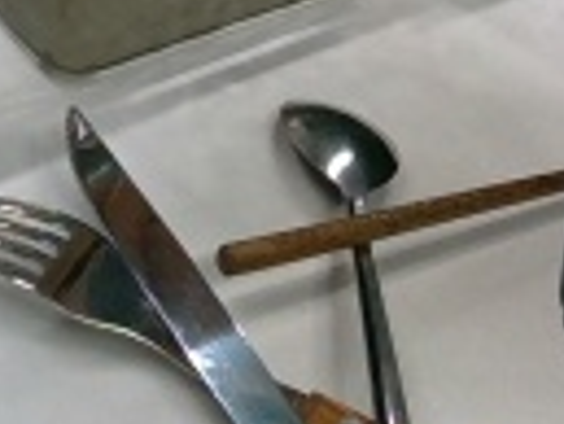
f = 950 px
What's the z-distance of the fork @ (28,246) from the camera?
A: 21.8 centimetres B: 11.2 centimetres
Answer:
A
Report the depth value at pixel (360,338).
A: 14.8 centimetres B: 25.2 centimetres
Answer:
B
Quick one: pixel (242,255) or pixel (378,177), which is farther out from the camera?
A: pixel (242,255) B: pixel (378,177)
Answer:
B
